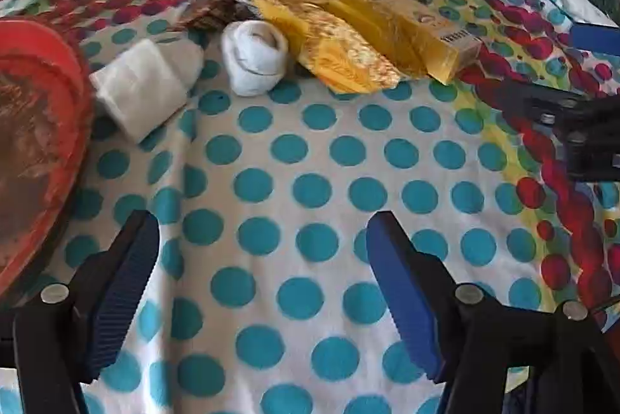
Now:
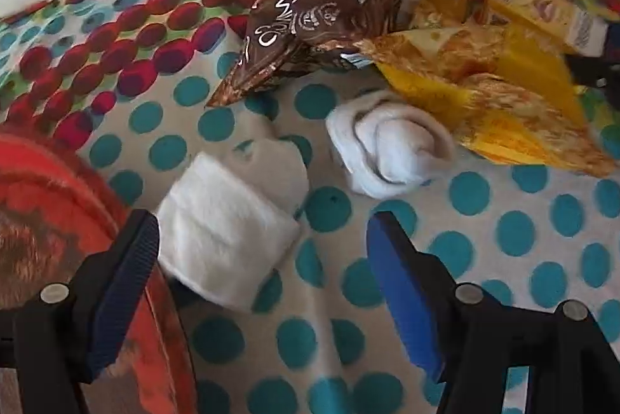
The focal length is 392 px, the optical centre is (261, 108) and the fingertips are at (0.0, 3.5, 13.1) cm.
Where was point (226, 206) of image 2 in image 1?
[143, 58]
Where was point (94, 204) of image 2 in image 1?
[70, 78]
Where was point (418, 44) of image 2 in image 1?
out of view
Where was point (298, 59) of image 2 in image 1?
[224, 9]
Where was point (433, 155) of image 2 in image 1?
[268, 44]
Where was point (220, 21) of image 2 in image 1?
out of view
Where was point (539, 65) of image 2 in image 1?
[362, 14]
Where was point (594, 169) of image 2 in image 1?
[387, 81]
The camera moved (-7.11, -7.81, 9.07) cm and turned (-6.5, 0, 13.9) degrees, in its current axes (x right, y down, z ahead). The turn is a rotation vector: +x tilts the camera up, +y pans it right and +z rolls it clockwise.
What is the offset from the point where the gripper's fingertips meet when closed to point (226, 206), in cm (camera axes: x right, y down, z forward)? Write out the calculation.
Match in image 1: (143, 58)
Lens distortion: small
Corrected for the turn = (143, 58) rotated by (6.5, 0, -13.9) degrees = (127, 43)
Disparity in y = 43 - 206 = -163 px
Pixels from centre = 43 - 108 = -65 px
Depth = (focal length × move down - pixels from centre × move ahead) / disparity = (392 × (-7.81) - (-65) × 9.07) / (-163) = (-3061.52 - (-589.55)) / (-163) = -2471.97 / (-163) = 15.2 cm
Right of the camera = (x - centre x) × depth / focal length = (226 - 261) × 15.2 / 392 = -1.4 cm
Down from the camera = (y - centre y) × depth / focal length = (206 - 108) × 15.2 / 392 = 3.8 cm
From the fingertips = (right, down, depth) - fingertips = (-1.4, 3.8, 15.2) - (0.0, 3.5, 13.1) = (-1.4, 0.3, 2.1) cm
If I closed now, would that point be between the fingertips? no
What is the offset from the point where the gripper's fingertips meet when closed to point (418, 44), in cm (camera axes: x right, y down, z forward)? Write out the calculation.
Match in image 1: out of view, so can't triangulate
Depth by eye ≈ 14.0 cm
Right of the camera ≈ 6.0 cm
Down from the camera ≈ -2.4 cm
From the fingertips = (right, down, depth) - fingertips = (6.0, -2.4, 14.0) - (0.0, 3.5, 13.1) = (6.0, -5.9, 0.9) cm
If I closed now, would that point be between the fingertips? no
